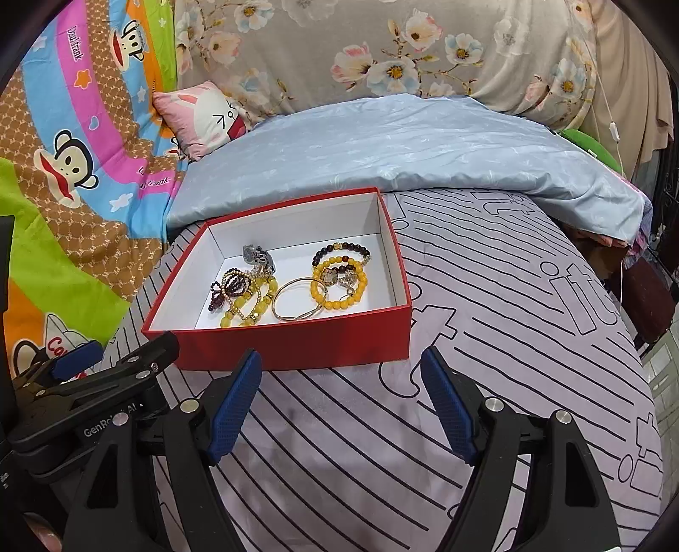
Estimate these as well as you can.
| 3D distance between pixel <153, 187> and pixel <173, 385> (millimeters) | 539 |
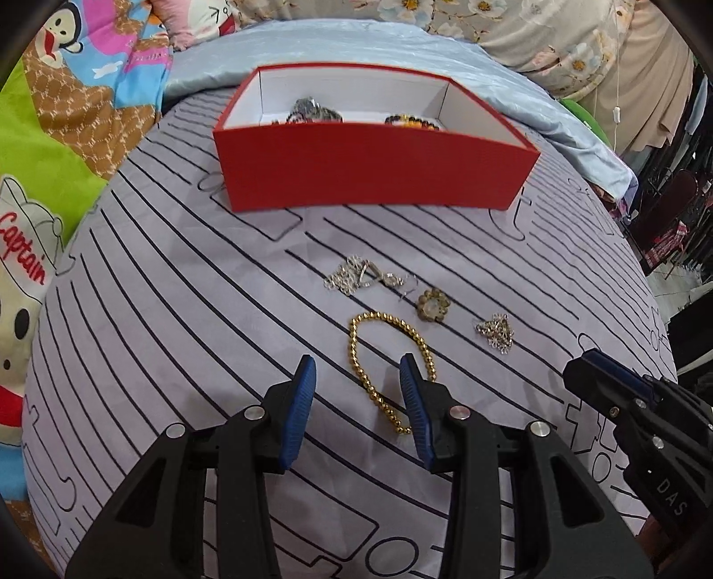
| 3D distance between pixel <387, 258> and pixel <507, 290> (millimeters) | 88 |
